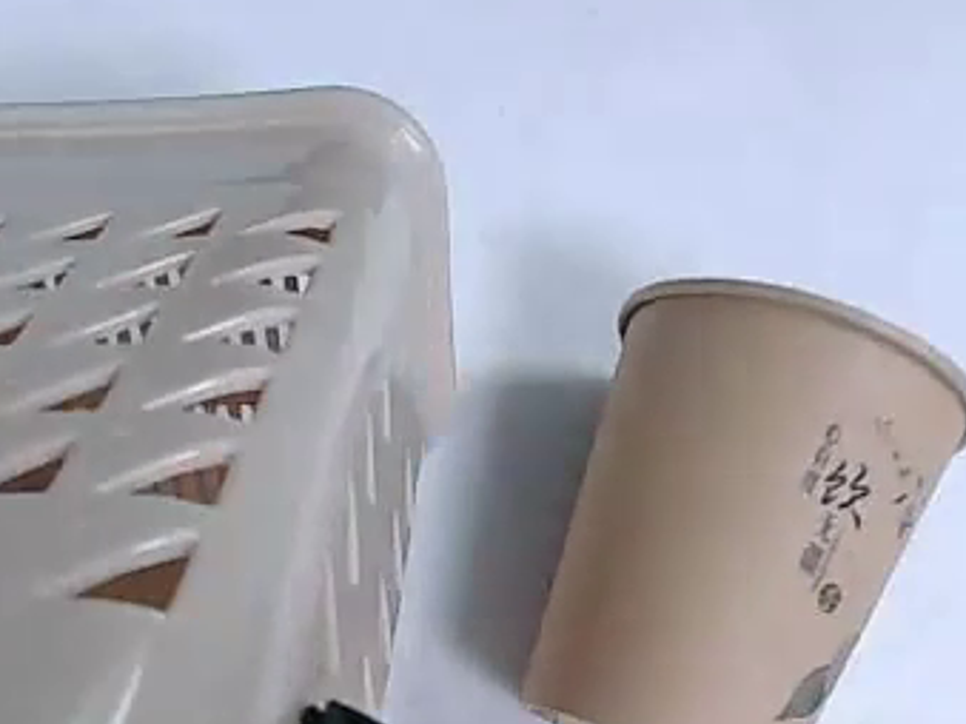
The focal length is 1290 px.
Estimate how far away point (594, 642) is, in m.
0.247
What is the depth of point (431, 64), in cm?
32.5
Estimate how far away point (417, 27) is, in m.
0.327
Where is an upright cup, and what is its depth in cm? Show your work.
Position in the image: (753, 543)
Opposite edges: (590, 460), (880, 595)
Size in the image = √((880 - 590)² + (595 - 460)²) = 320 px
Physical size ≈ 6.0 cm
Depth = focal length × physical size / size in the image = 1290 × 6.0 / 320 = 24.2 cm
